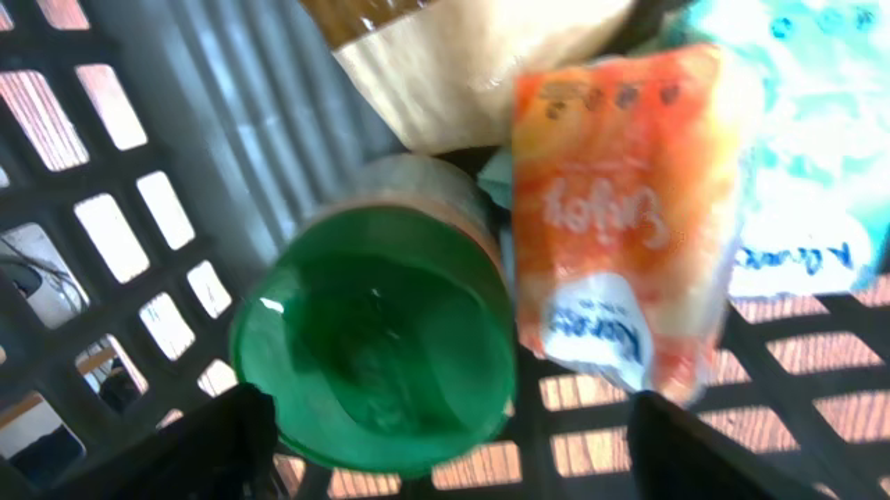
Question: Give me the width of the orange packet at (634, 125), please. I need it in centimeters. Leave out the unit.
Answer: 4.8

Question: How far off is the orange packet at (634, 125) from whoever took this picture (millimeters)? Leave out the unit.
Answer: 92

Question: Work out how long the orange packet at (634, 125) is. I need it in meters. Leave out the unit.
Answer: 0.072

